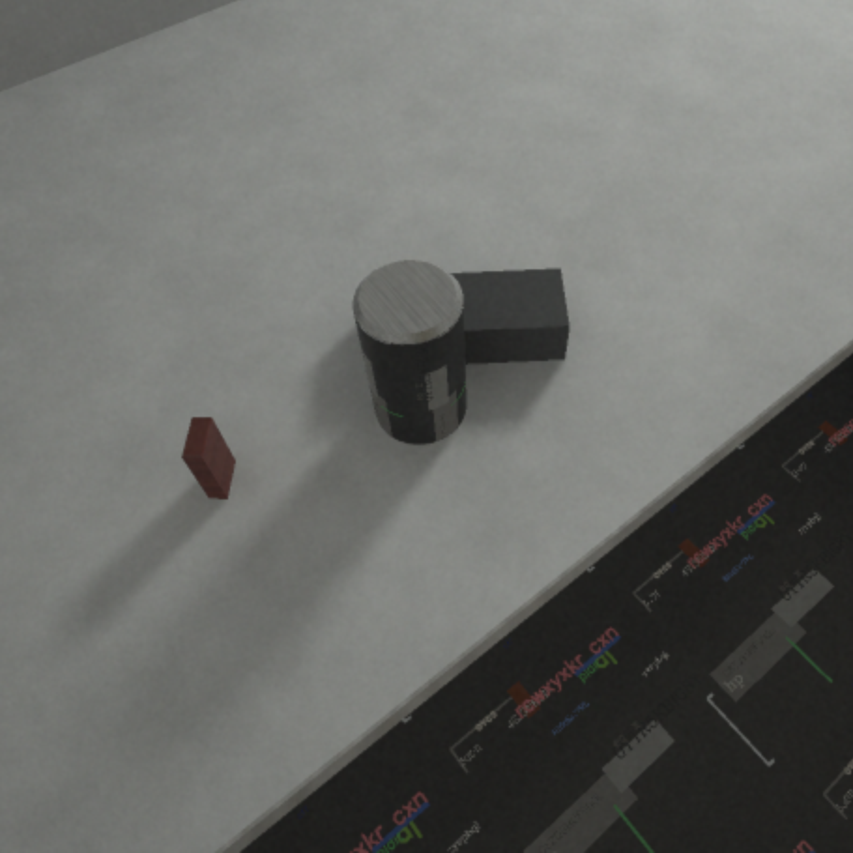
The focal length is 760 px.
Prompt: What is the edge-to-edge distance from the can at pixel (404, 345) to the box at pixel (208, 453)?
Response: 10.1 centimeters

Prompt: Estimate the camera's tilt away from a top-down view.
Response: 32 deg

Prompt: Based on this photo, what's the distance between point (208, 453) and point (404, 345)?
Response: 14.8 centimeters

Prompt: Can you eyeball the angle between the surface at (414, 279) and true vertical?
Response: 90 deg

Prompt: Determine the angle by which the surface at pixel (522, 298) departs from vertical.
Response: 90 deg

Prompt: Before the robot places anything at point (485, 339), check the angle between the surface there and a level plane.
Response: 88 deg

